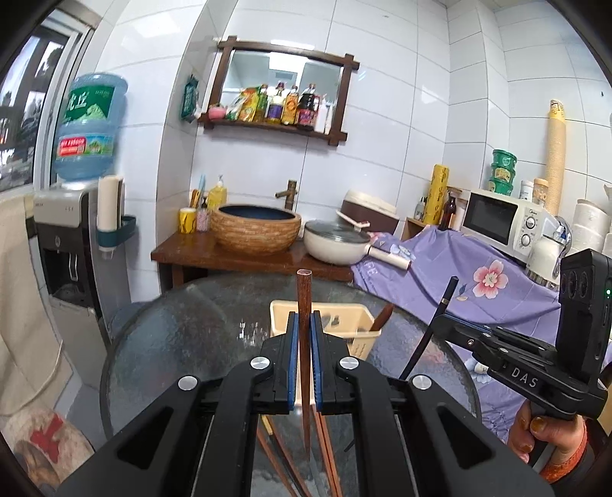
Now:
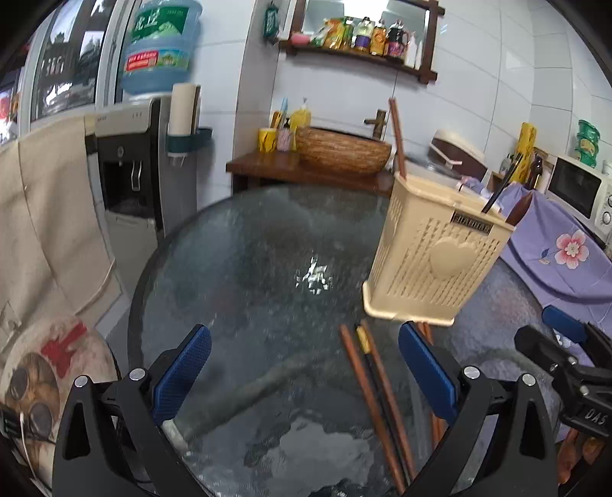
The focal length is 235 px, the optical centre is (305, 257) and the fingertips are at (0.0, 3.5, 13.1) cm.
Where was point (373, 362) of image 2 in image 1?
[275, 440]
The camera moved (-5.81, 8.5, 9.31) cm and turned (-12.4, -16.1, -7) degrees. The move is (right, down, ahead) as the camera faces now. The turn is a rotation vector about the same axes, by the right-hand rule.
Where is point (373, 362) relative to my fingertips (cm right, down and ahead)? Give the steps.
Same point in image 1: (275, 440)
Lens distortion: too large to triangulate
Depth ~ 21.0 cm
Right of the camera ~ 6.7 cm
Down from the camera ~ 10.4 cm
Offset = (right, down, depth) - fingertips = (6.7, 10.4, 21.0) - (0.0, 3.5, 13.1) = (6.7, 6.9, 7.9) cm
Is that point where the fingertips would close? no
